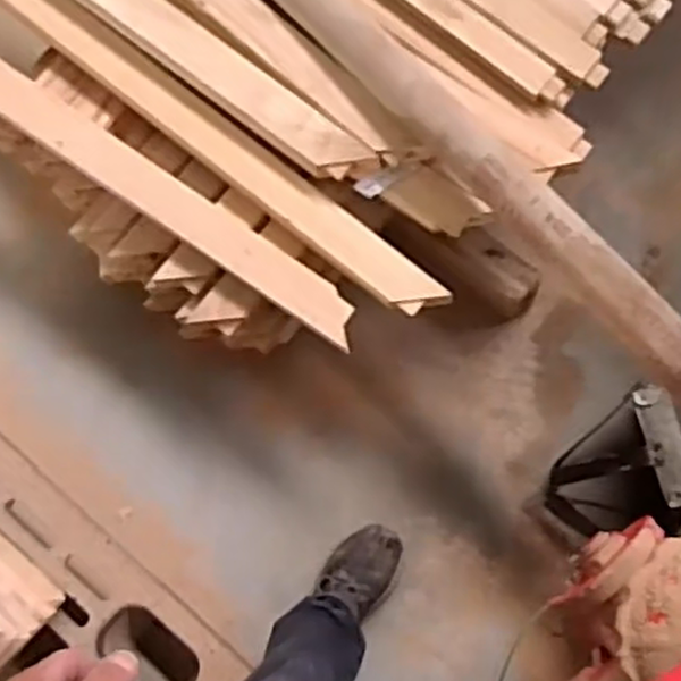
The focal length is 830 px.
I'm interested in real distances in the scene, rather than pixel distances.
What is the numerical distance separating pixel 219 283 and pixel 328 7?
359 millimetres

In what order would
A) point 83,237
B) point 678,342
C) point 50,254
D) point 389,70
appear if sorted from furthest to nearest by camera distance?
1. point 50,254
2. point 83,237
3. point 389,70
4. point 678,342

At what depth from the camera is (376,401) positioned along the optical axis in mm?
1293

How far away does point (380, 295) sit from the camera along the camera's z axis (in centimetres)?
111.6

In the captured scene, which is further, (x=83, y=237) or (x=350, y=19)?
(x=83, y=237)

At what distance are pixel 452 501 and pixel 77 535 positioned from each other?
540mm

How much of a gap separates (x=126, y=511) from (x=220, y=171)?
50.9cm

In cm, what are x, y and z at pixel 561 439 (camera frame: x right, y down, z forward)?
(33.8, 15.4, 123.3)

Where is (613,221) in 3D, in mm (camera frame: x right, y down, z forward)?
(400, -165, 1221)

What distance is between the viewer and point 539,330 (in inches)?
50.40

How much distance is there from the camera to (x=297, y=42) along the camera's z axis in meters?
1.153

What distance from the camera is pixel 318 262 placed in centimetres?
117.6

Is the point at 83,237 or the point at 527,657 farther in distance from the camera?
the point at 83,237

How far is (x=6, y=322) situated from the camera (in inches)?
58.72

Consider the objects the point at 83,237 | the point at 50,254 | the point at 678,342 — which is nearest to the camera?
the point at 678,342

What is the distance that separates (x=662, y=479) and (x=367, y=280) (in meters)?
0.466

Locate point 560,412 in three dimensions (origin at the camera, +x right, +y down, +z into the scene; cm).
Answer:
(33.9, 11.4, 124.9)

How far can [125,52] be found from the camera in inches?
47.77

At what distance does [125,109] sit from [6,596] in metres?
0.666

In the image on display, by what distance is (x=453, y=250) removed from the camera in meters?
1.215

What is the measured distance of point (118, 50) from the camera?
1217 mm

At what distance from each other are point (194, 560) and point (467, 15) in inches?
33.57

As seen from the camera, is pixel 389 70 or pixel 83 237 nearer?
pixel 389 70
